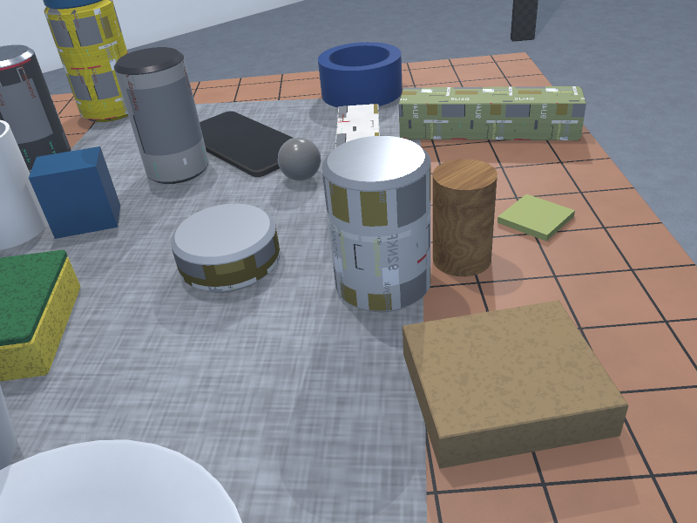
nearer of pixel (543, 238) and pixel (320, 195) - pixel (543, 238)
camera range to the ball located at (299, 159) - 23.8 inches
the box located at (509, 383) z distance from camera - 14.3 inches
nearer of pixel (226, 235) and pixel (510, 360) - pixel (510, 360)
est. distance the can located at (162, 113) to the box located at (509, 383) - 16.5 inches
